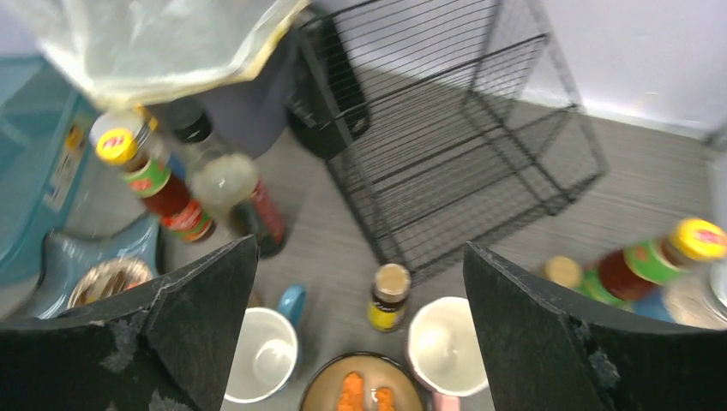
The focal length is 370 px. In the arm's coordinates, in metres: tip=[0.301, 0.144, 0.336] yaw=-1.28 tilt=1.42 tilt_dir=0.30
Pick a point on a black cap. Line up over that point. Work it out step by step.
Black cap: at (188, 120)
Going straight down, the gripper lands at: (369, 353)
Gap right in the picture ~ -0.133 m
Gap up in the picture ~ 0.136 m
Picture right, in the arm's axes = (cos(yaw), sin(yaw)) = (cos(-1.28), sin(-1.28)) = (0.287, -0.958)
Picture up, in the arm's axes = (-sin(yaw), cos(yaw)) = (0.958, 0.287)
Move = gap right * picture right + gap up * picture up = -0.133 * (0.287, -0.958) + 0.136 * (0.958, 0.287) = (0.092, 0.166) m
Goal = tip + move = (0.301, 0.144) + (0.092, 0.166) = (0.393, 0.310) m
Distance to move = sqrt(0.092**2 + 0.166**2) = 0.190 m
Lined up already (within 0.02 m)? 0.190 >= 0.02, so no
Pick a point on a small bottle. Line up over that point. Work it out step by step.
Small bottle: at (158, 186)
Going straight down, the gripper lands at: (369, 353)
Gap right in the picture ~ -0.220 m
Gap up in the picture ~ 0.153 m
Picture right, in the arm's axes = (cos(yaw), sin(yaw)) = (cos(-1.28), sin(-1.28)) = (0.287, -0.958)
Picture up, in the arm's axes = (-sin(yaw), cos(yaw)) = (0.958, 0.287)
Move = gap right * picture right + gap up * picture up = -0.220 * (0.287, -0.958) + 0.153 * (0.958, 0.287) = (0.083, 0.255) m
Goal = tip + move = (0.301, 0.144) + (0.083, 0.255) = (0.384, 0.399) m
Distance to move = sqrt(0.083**2 + 0.255**2) = 0.268 m
Lined up already (within 0.02 m)? 0.268 >= 0.02, so no
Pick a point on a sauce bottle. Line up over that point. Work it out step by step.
Sauce bottle: at (642, 265)
Going straight down, the gripper lands at: (369, 353)
Gap right in the picture ~ 0.248 m
Gap up in the picture ~ 0.062 m
Picture right, in the arm's axes = (cos(yaw), sin(yaw)) = (cos(-1.28), sin(-1.28)) = (0.287, -0.958)
Picture up, in the arm's axes = (-sin(yaw), cos(yaw)) = (0.958, 0.287)
Move = gap right * picture right + gap up * picture up = 0.248 * (0.287, -0.958) + 0.062 * (0.958, 0.287) = (0.131, -0.220) m
Goal = tip + move = (0.301, 0.144) + (0.131, -0.220) = (0.432, -0.076) m
Distance to move = sqrt(0.131**2 + (-0.220)**2) = 0.256 m
Lined up already (within 0.02 m)? 0.256 >= 0.02, so no
